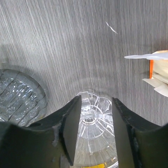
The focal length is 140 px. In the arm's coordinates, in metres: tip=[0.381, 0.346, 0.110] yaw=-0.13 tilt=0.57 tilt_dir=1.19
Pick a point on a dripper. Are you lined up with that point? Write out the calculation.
Dripper: at (95, 129)
Going straight down, the gripper lands at: (88, 77)
Error right in the picture ≈ 0.010 m
Error up in the picture ≈ -0.111 m
Picture right, in the arm's axes = (cos(yaw), sin(yaw)) = (cos(-0.13), sin(-0.13)) = (0.992, -0.130)
Picture up, in the arm's axes = (-sin(yaw), cos(yaw)) = (0.130, 0.992)
Move = error right × picture right + error up × picture up = 0.010 × (0.992, -0.130) + (-0.111) × (0.130, 0.992) = (-0.005, -0.111) m
Goal = tip + move = (0.381, 0.346) + (-0.005, -0.111) = (0.376, 0.235) m
Length of the move = √((-0.005)² + (-0.111)²) = 0.111 m
Lined up (within 0.02 m)? 0.111 ≥ 0.02, so no
